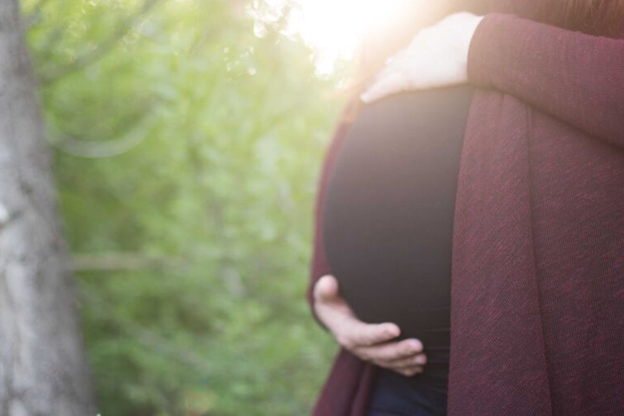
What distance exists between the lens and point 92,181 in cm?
352

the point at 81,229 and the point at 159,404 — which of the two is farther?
the point at 81,229

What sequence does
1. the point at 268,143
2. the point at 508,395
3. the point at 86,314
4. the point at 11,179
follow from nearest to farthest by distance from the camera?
1. the point at 508,395
2. the point at 11,179
3. the point at 268,143
4. the point at 86,314

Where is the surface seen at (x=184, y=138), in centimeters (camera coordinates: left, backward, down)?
(56, -272, -31)

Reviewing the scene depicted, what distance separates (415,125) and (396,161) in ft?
0.25

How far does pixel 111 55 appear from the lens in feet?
9.81

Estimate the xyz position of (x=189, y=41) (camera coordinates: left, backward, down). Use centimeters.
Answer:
(53, -263, -71)

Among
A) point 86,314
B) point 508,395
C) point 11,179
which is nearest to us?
point 508,395

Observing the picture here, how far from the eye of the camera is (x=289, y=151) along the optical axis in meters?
2.44

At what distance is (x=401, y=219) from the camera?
1177mm

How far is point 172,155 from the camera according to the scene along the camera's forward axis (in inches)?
119

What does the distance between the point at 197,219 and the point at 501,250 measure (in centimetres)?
210

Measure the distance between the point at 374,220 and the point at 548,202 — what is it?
341 millimetres

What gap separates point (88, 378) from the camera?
1801 millimetres

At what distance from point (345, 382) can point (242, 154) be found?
1368mm

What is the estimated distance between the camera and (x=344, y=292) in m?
1.32

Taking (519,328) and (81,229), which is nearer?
(519,328)

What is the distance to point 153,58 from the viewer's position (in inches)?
105

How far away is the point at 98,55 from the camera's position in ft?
8.29

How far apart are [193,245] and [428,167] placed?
1827mm

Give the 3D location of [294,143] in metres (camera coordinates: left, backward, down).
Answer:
(0.07, -2.51, -0.26)

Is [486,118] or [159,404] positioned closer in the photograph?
[486,118]

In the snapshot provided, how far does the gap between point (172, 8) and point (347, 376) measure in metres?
2.39
